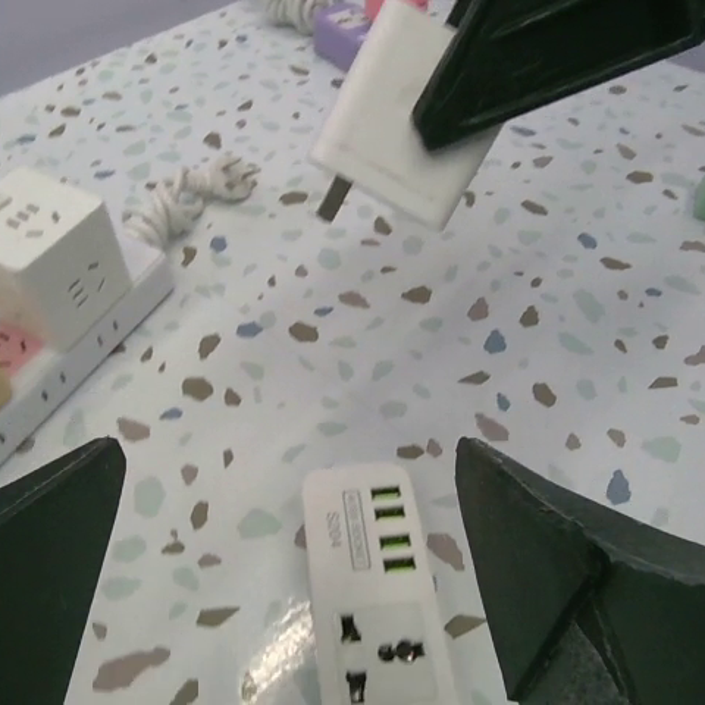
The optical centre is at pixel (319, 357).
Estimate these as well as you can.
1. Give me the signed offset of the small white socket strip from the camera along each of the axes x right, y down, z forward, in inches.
(0.9, 3.6, 8.9)
